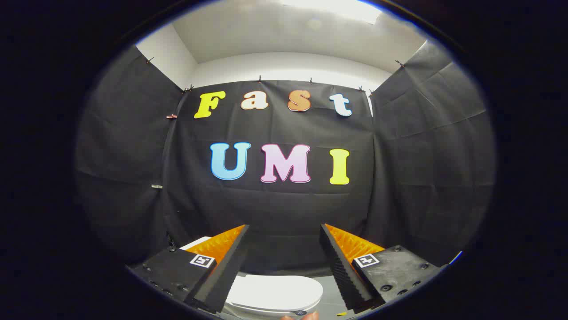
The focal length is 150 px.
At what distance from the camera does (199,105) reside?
1120 millimetres

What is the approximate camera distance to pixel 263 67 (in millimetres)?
1321

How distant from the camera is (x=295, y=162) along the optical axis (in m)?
1.030

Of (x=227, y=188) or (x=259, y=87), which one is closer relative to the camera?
(x=227, y=188)

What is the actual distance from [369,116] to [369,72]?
46.39 inches

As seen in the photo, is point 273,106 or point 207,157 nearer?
point 207,157

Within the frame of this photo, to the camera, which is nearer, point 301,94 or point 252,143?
point 252,143

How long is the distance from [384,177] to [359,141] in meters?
0.396

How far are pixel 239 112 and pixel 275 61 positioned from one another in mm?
1046

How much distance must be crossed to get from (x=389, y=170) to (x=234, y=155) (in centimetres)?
116.1

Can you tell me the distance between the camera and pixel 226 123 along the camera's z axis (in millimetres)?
1083

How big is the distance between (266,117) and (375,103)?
103.3 cm

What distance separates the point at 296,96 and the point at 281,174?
31.86 inches

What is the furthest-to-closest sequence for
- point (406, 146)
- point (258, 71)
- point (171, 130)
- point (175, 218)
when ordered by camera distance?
point (258, 71) > point (171, 130) > point (175, 218) > point (406, 146)

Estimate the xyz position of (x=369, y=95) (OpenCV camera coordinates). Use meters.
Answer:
(0.851, -0.847, 1.175)

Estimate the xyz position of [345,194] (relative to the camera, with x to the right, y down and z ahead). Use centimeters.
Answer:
(42.0, 24.4, 99.7)

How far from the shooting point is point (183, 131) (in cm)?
105.4

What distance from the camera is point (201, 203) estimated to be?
94.0 cm

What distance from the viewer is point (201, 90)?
116.2 centimetres

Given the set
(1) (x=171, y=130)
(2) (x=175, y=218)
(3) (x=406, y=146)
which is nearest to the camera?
(3) (x=406, y=146)

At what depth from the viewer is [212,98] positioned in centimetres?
114.3

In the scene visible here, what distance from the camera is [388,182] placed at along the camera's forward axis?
0.886 metres

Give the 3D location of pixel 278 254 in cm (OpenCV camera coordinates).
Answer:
(-6.9, 75.9, 89.2)
